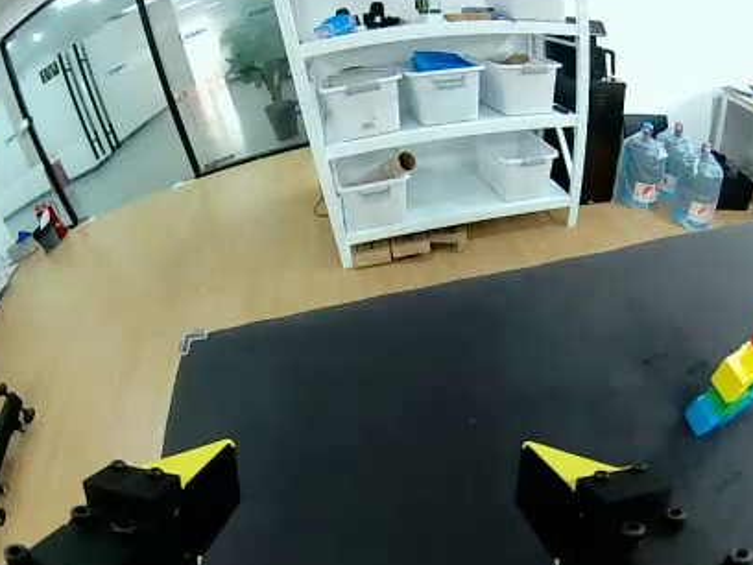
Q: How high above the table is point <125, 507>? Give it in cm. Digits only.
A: 25.5
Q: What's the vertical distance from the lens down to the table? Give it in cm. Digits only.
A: 31.8
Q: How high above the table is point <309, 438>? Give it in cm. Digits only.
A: 0.0
